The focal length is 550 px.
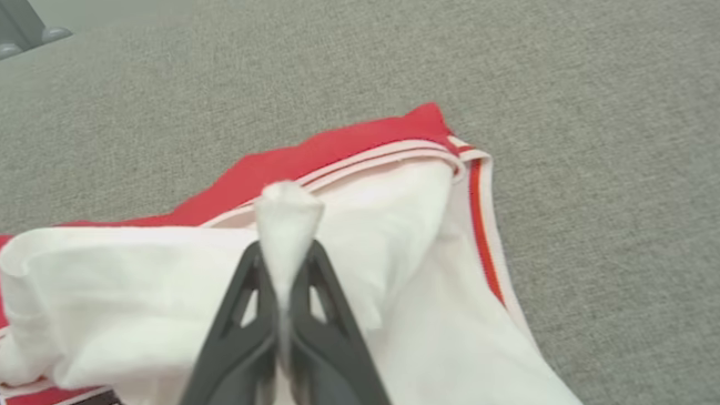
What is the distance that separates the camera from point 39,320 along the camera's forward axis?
0.125 m

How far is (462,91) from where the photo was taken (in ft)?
0.790

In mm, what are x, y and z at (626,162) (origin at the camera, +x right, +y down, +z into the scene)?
(92, -14, 210)

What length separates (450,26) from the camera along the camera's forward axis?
0.270m

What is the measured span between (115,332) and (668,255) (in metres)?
0.165

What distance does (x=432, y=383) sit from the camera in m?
0.149

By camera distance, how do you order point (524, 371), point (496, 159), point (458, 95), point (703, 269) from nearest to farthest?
point (524, 371), point (703, 269), point (496, 159), point (458, 95)

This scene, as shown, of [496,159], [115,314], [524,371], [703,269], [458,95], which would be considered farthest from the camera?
[458,95]

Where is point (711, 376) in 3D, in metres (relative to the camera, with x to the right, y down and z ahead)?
(0.095, 0.048, 0.164)

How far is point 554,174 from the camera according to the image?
209 millimetres

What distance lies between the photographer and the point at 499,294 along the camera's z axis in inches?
7.07

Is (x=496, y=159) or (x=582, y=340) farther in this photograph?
(x=496, y=159)

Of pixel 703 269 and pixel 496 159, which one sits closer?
pixel 703 269

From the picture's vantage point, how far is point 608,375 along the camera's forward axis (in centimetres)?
16.6

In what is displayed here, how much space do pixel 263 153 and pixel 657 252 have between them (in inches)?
5.57

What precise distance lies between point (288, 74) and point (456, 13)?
0.281 ft

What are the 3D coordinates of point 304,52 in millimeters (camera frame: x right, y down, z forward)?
(-28, -75, 274)

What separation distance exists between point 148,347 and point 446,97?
16.3 centimetres

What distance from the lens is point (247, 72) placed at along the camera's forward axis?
27.2 cm

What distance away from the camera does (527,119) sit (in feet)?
0.744

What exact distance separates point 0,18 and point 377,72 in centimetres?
57.6

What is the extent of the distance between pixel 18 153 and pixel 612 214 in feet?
0.878

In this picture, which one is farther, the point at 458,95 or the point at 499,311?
the point at 458,95
